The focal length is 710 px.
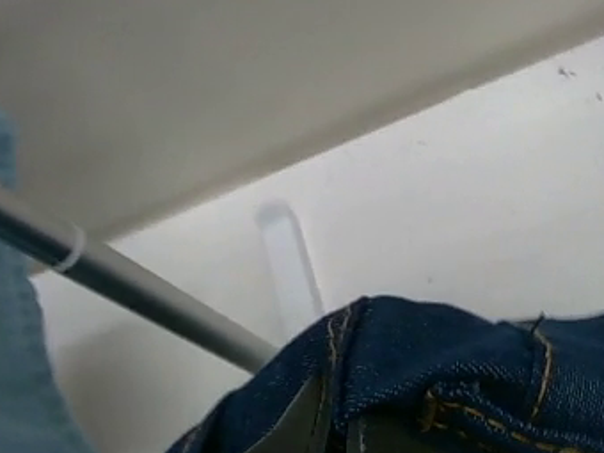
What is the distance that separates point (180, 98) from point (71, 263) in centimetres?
32.3

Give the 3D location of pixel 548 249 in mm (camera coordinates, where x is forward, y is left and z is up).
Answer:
(504, -182, -17)

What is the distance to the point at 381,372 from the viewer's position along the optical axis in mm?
115

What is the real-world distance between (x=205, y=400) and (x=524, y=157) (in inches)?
12.95

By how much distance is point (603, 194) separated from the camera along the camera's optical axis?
50.6 cm

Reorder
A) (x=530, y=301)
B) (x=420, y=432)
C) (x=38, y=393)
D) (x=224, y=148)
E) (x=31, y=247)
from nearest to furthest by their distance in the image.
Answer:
1. (x=420, y=432)
2. (x=31, y=247)
3. (x=38, y=393)
4. (x=530, y=301)
5. (x=224, y=148)

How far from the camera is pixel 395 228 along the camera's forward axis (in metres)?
0.581

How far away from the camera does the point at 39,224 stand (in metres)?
0.319

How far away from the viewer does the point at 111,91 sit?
2.028 ft

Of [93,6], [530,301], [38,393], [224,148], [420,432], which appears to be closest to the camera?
[420,432]

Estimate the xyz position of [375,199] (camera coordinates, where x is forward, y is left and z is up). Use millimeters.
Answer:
(607, -64, 22)

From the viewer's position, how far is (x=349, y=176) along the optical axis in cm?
63.6

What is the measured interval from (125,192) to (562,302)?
0.435 meters

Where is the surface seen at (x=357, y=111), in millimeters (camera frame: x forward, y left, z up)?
(655, -53, 105)

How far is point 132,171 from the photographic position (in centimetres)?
69.2

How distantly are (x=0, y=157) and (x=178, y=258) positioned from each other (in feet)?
0.817

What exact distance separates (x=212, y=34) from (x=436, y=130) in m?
0.202

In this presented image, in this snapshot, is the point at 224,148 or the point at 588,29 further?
the point at 224,148

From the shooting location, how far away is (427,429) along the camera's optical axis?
0.115 m

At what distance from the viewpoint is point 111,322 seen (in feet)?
2.271

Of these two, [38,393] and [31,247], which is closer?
[31,247]

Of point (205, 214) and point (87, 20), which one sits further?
point (205, 214)

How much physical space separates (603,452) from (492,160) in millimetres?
471
